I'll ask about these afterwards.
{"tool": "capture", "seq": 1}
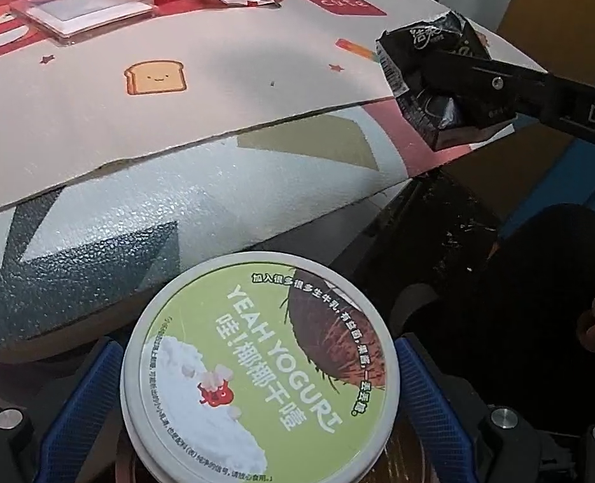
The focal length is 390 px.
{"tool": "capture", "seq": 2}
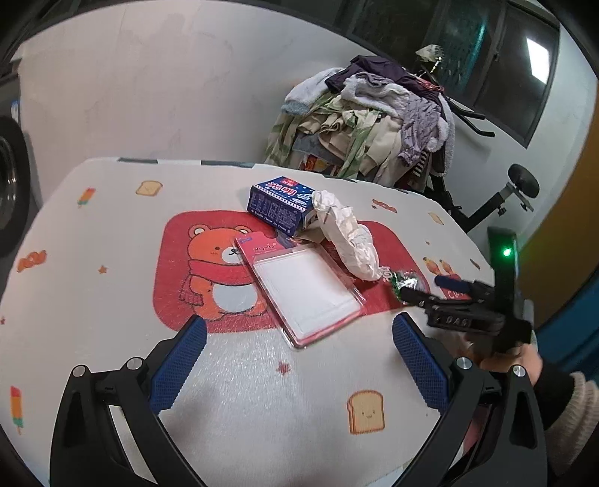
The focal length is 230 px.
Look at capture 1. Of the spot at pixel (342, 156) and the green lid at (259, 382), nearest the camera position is the green lid at (259, 382).
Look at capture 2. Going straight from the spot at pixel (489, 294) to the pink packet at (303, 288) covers 24 centimetres.
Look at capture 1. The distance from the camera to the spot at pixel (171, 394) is 10 centimetres.
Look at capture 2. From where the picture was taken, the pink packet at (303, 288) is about 25 centimetres away.
